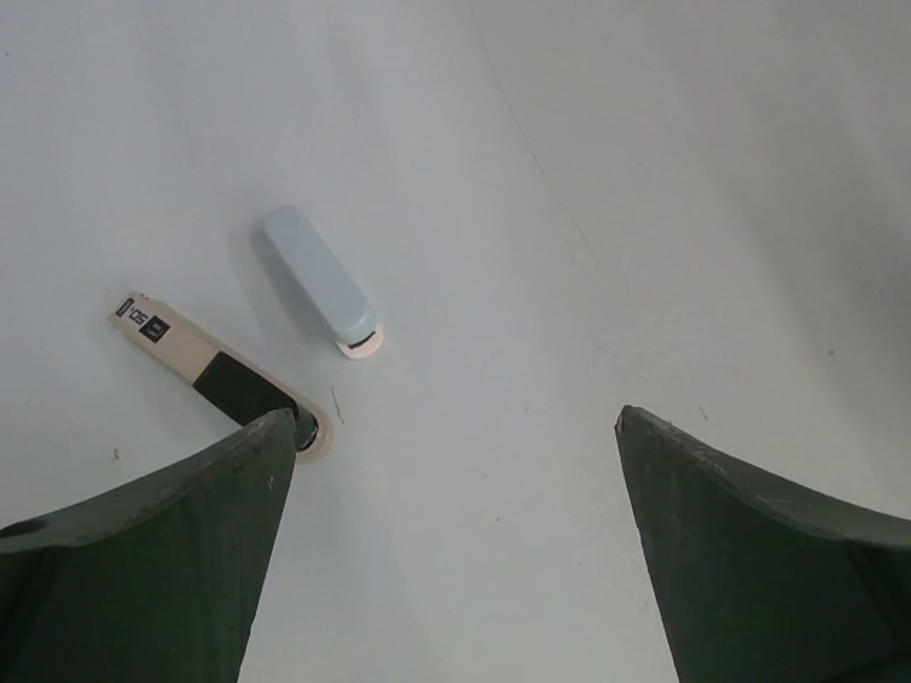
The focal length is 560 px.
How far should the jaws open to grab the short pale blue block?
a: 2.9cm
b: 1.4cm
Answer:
a
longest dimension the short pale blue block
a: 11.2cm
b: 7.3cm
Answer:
a
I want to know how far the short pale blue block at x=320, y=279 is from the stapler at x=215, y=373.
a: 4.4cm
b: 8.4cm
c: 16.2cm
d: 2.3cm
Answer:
b
